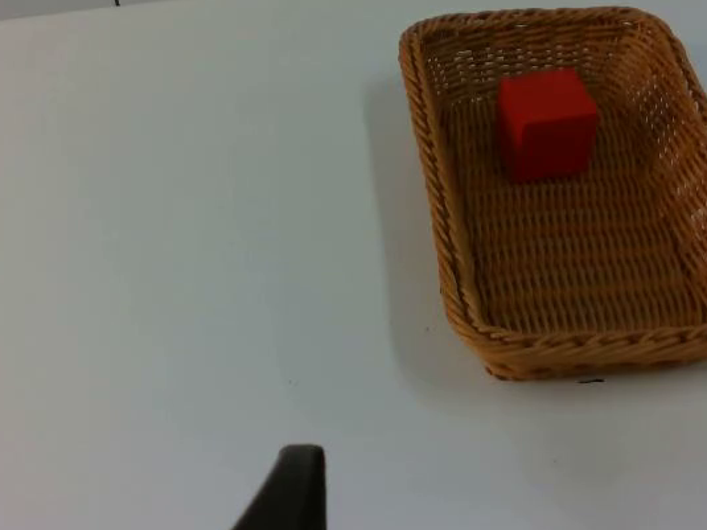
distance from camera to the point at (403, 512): 40.3 centimetres
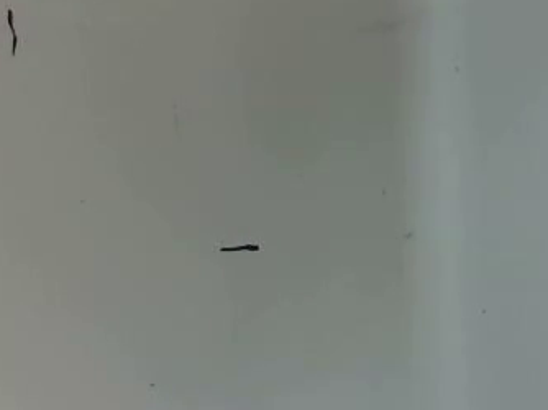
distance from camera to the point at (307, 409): 36.9 centimetres
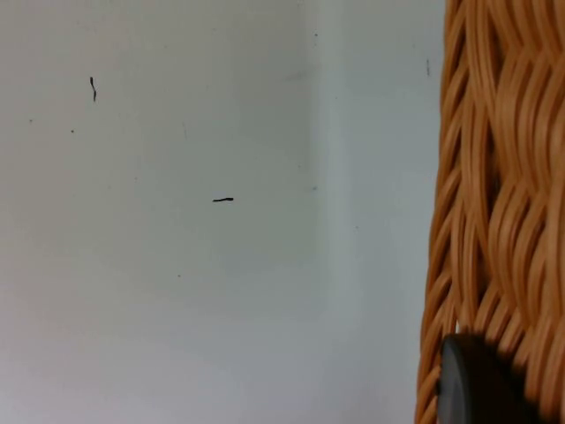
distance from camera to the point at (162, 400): 35.4 centimetres
